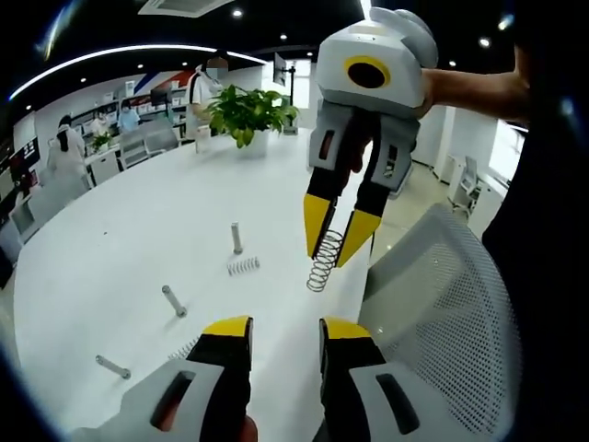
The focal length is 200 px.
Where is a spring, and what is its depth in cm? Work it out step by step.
Position in the image: (244, 266)
Edge pixels: (228, 270), (259, 262)
Apparent size = sqrt((259 - 228)^2 + (270 - 262)^2) = 32 px
Physical size ≈ 5.1 cm
Depth = focal length * physical size / apparent size = 200 * 5.1 / 32 = 31.9 cm
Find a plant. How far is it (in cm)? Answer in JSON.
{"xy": [240, 110], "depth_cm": 62.7}
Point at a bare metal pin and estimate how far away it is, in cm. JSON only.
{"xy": [180, 310], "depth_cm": 21.5}
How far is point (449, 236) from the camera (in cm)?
18.5
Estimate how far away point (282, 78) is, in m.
1.729
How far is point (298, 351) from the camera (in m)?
0.201
